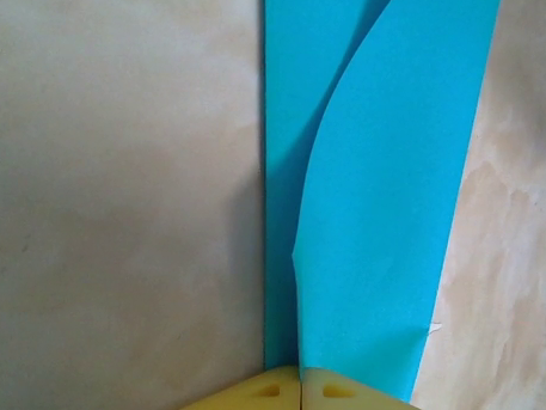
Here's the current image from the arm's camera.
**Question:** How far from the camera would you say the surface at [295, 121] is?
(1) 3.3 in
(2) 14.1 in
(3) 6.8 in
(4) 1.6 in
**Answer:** (1)

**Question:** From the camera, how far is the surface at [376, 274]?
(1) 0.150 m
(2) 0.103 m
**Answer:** (2)

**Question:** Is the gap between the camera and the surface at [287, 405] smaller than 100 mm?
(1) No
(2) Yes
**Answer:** (2)

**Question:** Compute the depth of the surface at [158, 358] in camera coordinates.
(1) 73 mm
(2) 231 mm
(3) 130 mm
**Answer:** (1)

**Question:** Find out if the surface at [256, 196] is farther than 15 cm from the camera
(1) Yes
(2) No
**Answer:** (2)

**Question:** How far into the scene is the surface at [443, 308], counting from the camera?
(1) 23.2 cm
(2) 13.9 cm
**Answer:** (2)

